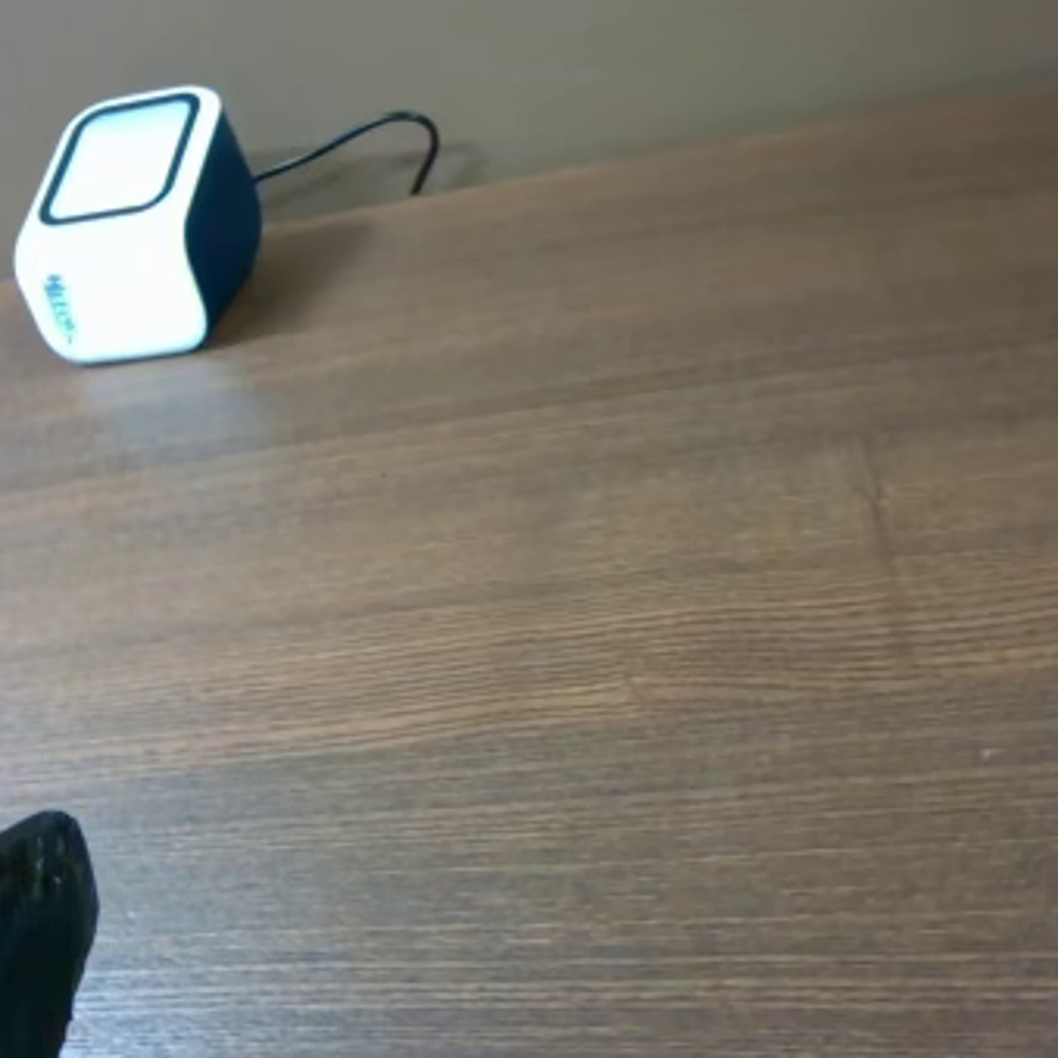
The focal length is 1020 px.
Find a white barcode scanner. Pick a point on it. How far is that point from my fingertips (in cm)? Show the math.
Where the fingertips would meet: pixel (578, 865), depth ≈ 9.5 cm
White barcode scanner: pixel (135, 248), depth ≈ 45.2 cm
Forward = object depth - fingertip depth = 45.2 - 9.5 = 35.7 cm
Right of the fingertips ≈ -19.9 cm
Down from the fingertips ≈ -14.5 cm
Total distance = √(forward² + right² + down²) = √(35.7² + (-19.9)² + (-14.5)²) = 43.4 cm
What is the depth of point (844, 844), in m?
0.228
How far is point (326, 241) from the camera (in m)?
0.551
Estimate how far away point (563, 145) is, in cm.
57.3
